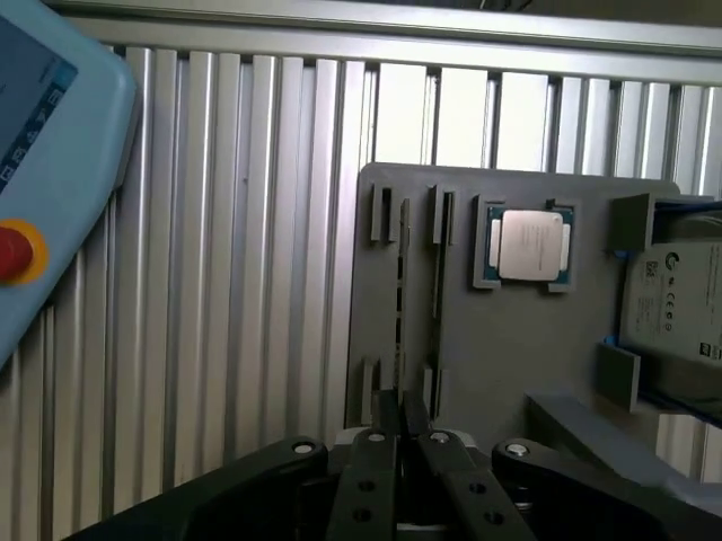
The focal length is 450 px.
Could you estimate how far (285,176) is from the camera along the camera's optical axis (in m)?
0.287

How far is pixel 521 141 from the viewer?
28.8 centimetres

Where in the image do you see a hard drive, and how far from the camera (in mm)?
(677,304), 234 mm

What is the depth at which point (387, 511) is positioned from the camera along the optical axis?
7.6cm

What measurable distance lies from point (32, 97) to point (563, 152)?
319 mm

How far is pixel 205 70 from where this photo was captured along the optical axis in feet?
0.925

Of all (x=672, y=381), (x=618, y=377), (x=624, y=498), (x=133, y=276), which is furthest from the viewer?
(x=133, y=276)

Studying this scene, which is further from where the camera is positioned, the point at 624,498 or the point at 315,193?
the point at 315,193

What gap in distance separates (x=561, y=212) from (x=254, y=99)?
0.205 meters

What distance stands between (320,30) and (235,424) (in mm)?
262

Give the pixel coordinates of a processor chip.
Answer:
(529, 245)

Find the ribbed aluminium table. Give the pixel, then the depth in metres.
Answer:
[249, 281], 0.289 metres

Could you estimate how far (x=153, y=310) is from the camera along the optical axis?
28.7 cm

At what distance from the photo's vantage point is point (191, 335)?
0.289 m

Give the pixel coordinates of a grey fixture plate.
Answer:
(508, 348)

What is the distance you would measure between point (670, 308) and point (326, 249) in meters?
0.200

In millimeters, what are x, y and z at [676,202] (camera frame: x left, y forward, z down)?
(-175, 243, -41)

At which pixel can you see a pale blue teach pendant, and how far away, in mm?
(56, 145), 245 mm

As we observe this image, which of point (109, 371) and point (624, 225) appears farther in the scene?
point (109, 371)

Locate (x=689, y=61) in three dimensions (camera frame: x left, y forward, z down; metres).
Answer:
(-0.217, 0.289, -0.141)

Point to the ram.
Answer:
(401, 293)

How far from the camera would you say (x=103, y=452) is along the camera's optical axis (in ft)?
0.953

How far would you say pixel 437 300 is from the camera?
275 mm
